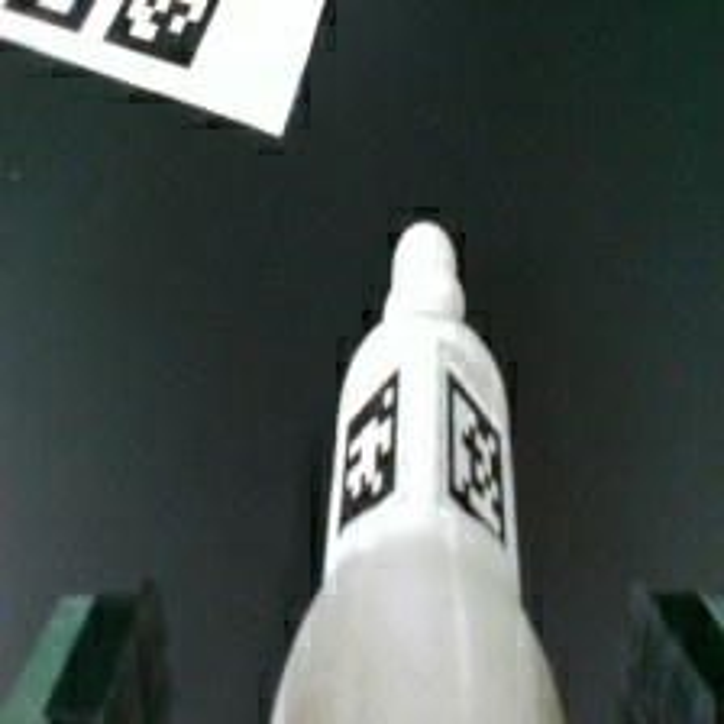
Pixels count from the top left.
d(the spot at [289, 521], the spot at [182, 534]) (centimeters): 3.3
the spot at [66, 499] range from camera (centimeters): 16.3
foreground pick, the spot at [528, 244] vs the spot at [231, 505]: spot at [231, 505]
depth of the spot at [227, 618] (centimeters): 14.7
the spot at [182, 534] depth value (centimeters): 15.7
